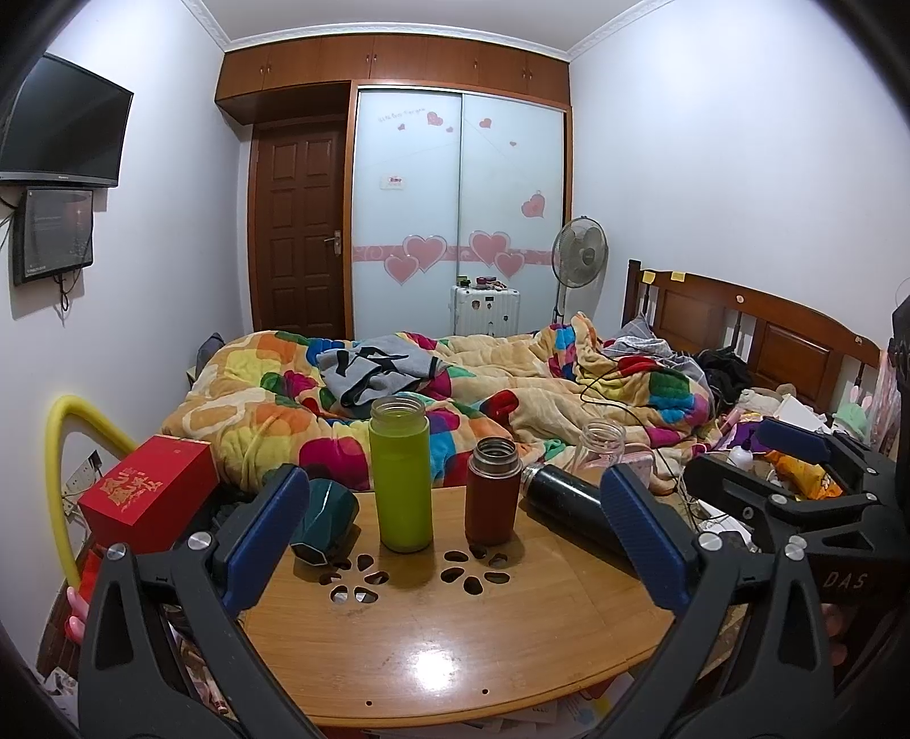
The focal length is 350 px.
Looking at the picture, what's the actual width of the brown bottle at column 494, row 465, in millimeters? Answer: 58 mm
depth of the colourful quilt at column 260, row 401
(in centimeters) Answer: 70.7 cm
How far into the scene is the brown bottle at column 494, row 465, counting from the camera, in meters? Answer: 0.346 m
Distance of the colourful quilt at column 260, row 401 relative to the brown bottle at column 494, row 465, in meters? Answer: 0.604 m
